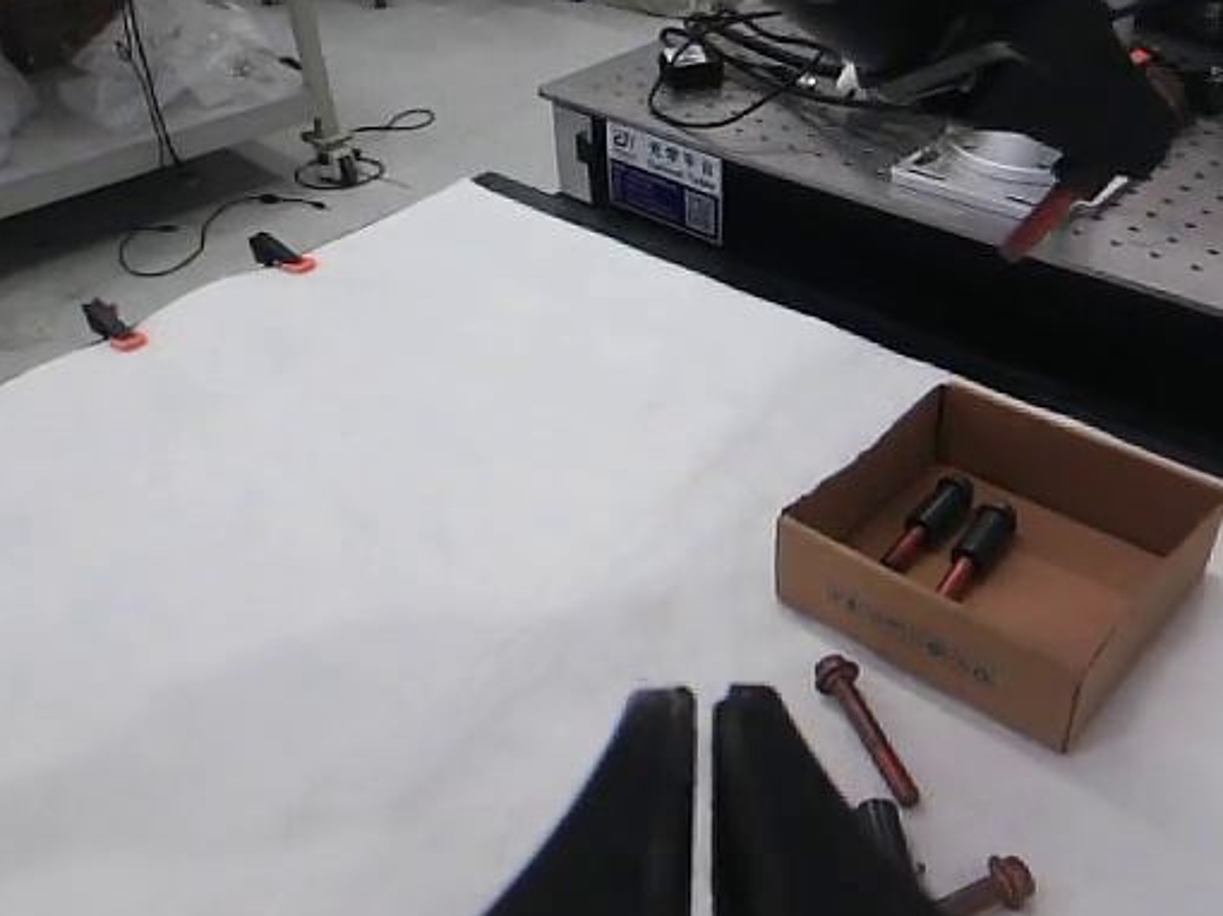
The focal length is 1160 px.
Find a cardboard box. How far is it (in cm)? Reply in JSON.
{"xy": [1113, 521], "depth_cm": 56.9}
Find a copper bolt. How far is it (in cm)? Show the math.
Position in the image: (833, 675)
Endpoints: (827, 658), (900, 804)
Apparent size = sqrt((900 - 827)**2 + (804 - 658)**2) = 163 px
True size ~ 6.8 cm
Depth = focal length * true size / apparent size = 1160 * 6.8 / 163 = 48.4 cm
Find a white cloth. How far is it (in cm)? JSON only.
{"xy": [305, 586], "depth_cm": 56.9}
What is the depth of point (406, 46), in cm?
334.0
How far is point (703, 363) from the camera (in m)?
0.705
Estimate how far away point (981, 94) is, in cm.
37.0
